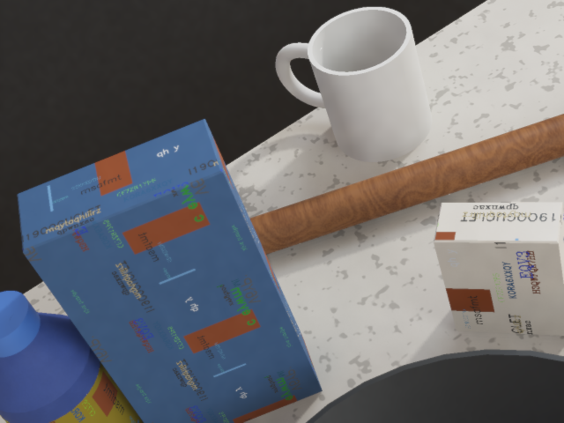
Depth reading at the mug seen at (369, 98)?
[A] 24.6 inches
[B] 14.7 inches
[A] 24.6 inches
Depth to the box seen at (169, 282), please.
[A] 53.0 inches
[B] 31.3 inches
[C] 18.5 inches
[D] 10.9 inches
[C] 18.5 inches
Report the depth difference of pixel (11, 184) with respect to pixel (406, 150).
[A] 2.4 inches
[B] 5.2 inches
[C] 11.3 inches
[C] 11.3 inches
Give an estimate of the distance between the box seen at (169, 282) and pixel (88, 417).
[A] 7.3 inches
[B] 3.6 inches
[B] 3.6 inches
